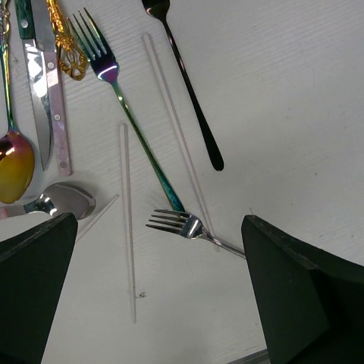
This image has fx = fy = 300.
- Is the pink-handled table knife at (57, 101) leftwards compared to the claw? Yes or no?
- yes
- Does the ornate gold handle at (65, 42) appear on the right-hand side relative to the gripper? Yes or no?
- no
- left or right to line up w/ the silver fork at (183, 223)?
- right
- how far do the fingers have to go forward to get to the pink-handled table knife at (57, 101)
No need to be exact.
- 0.16 metres
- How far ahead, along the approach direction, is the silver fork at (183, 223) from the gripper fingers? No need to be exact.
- 0.09 metres
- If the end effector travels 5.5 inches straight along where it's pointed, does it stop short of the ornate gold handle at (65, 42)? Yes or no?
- yes
